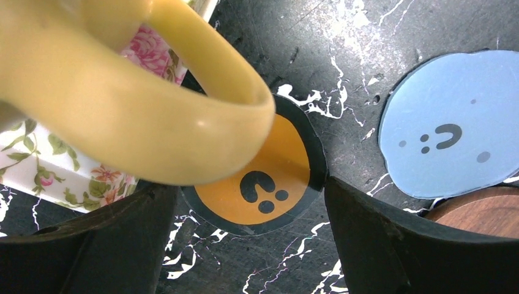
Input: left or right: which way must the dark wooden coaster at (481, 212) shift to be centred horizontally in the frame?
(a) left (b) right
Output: a
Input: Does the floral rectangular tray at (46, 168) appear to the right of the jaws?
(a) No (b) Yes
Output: a
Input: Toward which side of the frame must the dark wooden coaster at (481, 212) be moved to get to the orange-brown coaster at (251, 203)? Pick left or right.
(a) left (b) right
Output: a
